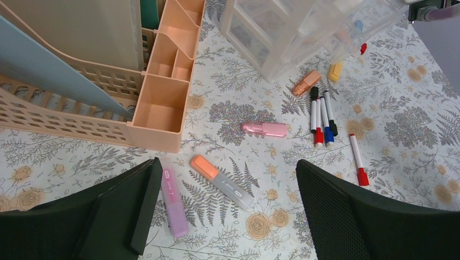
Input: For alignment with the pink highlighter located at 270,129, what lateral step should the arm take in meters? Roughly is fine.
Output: 0.07 meters right to line up with the pink highlighter located at 270,129.
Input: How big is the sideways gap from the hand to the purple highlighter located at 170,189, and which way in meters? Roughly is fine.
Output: I'd say 0.09 meters left.
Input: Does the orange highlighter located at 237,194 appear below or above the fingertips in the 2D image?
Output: The orange highlighter located at 237,194 appears below the fingertips in the 2D image.
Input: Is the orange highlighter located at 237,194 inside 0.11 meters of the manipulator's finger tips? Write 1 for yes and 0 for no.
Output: 0
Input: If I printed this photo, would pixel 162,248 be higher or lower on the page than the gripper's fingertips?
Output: In the photo, pixel 162,248 appears lower than the gripper's fingertips.
